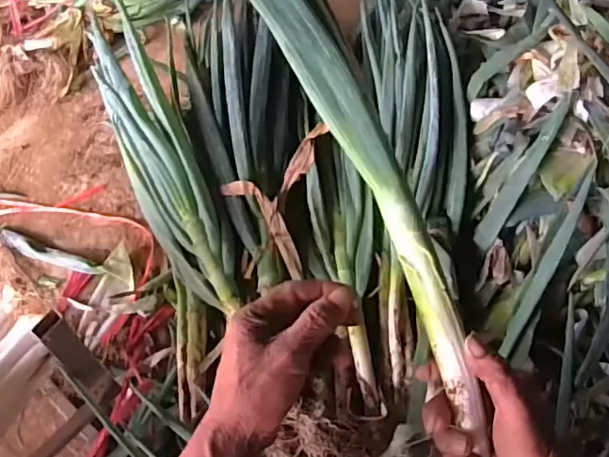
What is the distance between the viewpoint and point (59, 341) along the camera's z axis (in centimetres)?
64.7

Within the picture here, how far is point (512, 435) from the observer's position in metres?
0.37

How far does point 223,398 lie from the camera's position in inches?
14.44

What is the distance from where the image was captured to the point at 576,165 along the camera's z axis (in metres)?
0.83

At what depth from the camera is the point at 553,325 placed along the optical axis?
0.83m

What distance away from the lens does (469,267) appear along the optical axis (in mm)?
858

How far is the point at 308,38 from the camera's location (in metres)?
0.42

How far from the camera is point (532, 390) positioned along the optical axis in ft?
2.64

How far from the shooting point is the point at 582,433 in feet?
2.62
